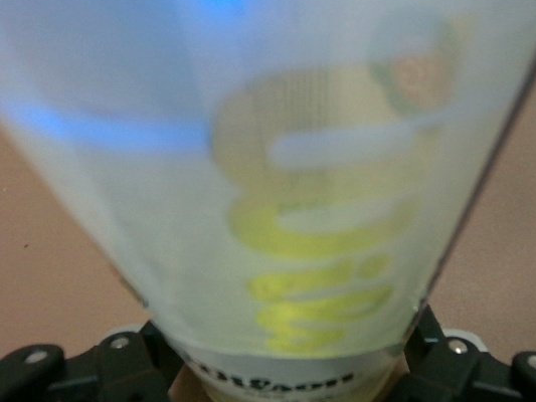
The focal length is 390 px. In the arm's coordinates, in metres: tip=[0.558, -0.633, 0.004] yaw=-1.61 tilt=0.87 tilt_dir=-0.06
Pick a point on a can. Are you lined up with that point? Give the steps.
Can: at (332, 173)
Going straight down, the gripper lands at: (300, 313)
Offset right in the picture ~ 0.011 m
Offset up in the picture ~ -0.019 m (as if seen from straight overhead; perspective puts the point's pixel above the landing spot)
Picture right, in the arm's axes = (cos(yaw), sin(yaw)) = (cos(-1.61), sin(-1.61)) = (-0.039, -0.999)
Picture up, in the arm's axes = (-sin(yaw), cos(yaw)) = (0.999, -0.039)
Move = offset right * picture right + offset up * picture up = 0.011 * (-0.039, -0.999) + (-0.019) * (0.999, -0.039) = (-0.019, -0.010) m
Goal = tip + move = (0.558, -0.633) + (-0.019, -0.010) = (0.539, -0.643) m
Distance to move = sqrt((-0.019)**2 + (-0.010)**2) = 0.021 m
Lined up (within 0.02 m)? 0.021 >= 0.02, so no
